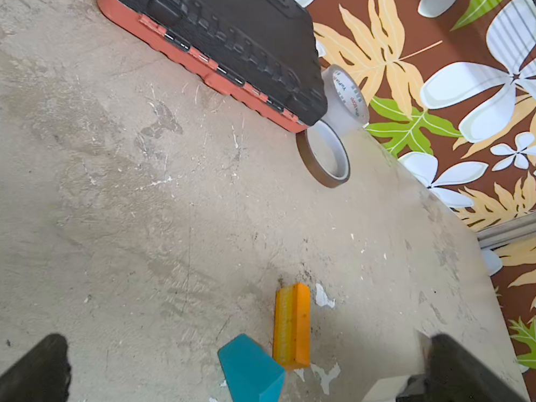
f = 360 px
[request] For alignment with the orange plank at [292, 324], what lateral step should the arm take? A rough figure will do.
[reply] It comes to 4 centimetres to the right.
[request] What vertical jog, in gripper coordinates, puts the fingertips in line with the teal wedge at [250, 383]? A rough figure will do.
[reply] Move the gripper 15 centimetres down.
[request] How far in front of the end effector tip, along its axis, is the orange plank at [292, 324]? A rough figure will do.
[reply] Still 14 centimetres.
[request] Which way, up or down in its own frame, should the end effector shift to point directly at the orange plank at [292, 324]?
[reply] The gripper should go down.
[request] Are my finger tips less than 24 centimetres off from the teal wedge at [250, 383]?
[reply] yep
